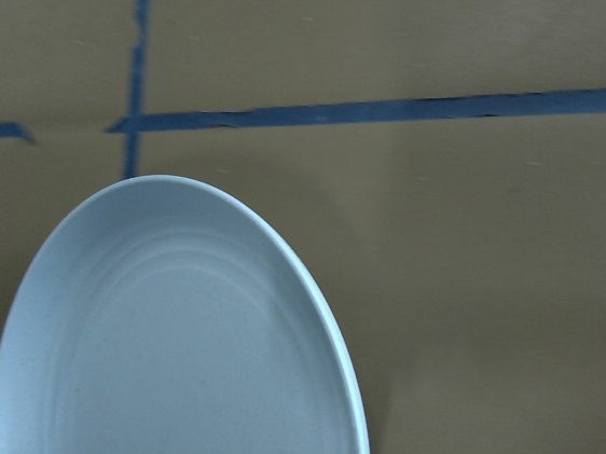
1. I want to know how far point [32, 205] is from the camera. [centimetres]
29.9 centimetres
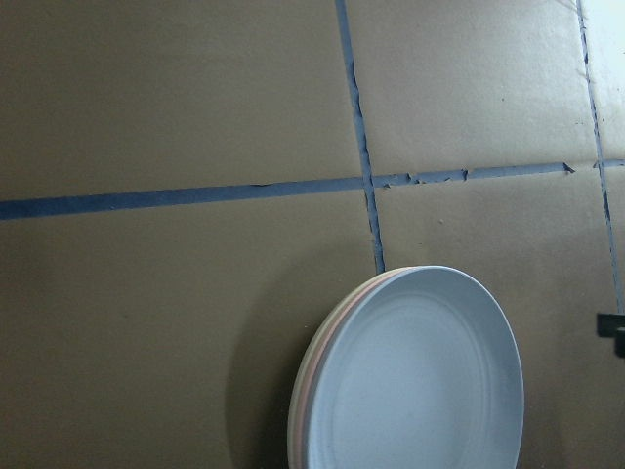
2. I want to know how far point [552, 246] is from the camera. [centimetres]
51.3 centimetres
